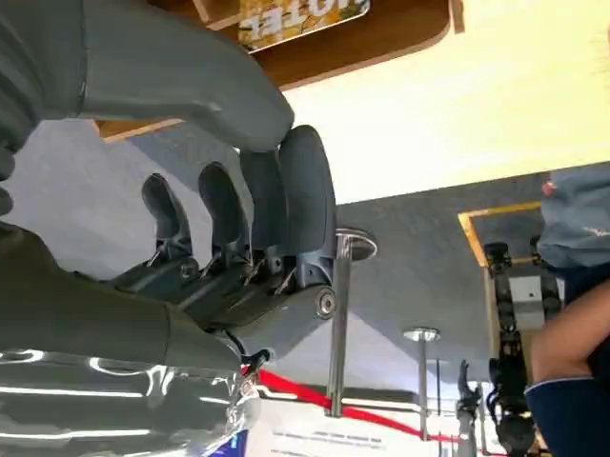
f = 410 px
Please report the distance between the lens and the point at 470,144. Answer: 0.407 m.
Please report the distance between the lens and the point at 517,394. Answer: 1.726 m.
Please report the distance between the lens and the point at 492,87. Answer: 0.341 m.
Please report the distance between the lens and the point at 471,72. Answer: 0.330 m.
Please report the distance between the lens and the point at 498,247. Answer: 2.072 m.
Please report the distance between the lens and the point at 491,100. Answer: 0.354 m.
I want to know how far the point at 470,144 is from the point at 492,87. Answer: My estimate is 0.074 m.
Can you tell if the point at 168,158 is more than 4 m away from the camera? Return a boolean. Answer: false
